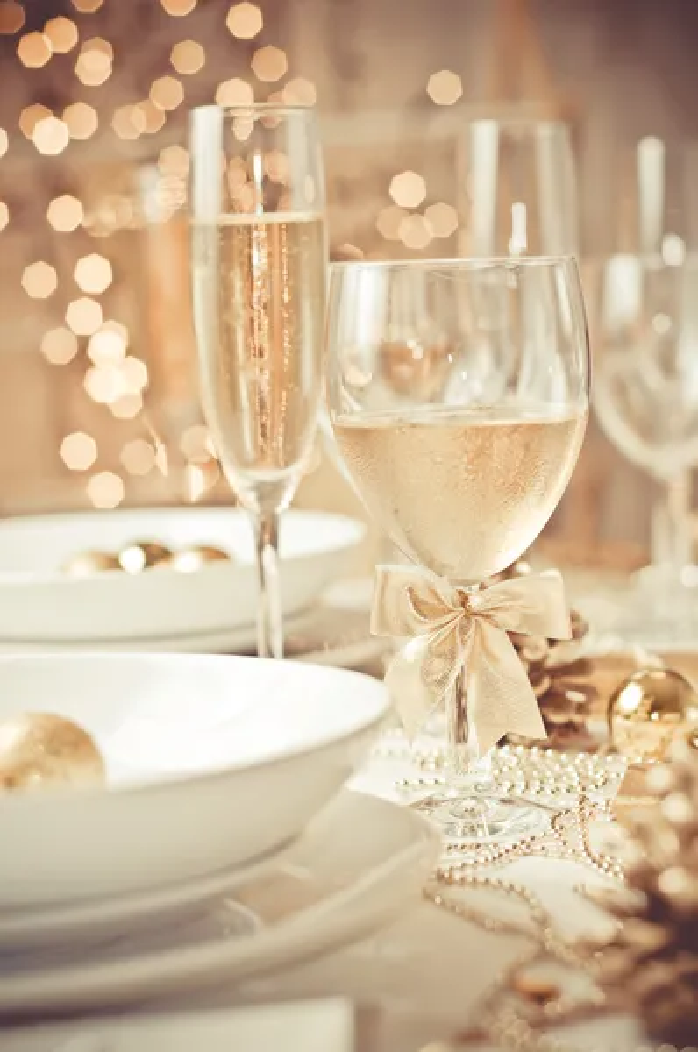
9.7 cm wide hole, the wine glass at (463, 442) pass or not
a) No
b) Yes
b) Yes
0.9 cm wide hole, the ribbon tail at (498, 691) pass or not
a) Yes
b) No
b) No
4 cm wide hole, the beige ribbon bow at (467, 646) pass or not
a) No
b) Yes
a) No
Roughly how long would you say the pine cone at (558, 677) is?
a) 2 cm
b) 4 cm
c) 7 cm
c) 7 cm
how far away is the glass stem at (269, 586) from the camera in this shot
a) 100 cm
b) 23 cm
c) 48 cm
a) 100 cm
The length of the glass rim at (456, 263) is what?
a) 8 cm
b) 14 cm
a) 8 cm
Work out how long the wine glass at (463, 442) is.
a) 5 cm
b) 36 cm
c) 18 cm
d) 9 cm
c) 18 cm
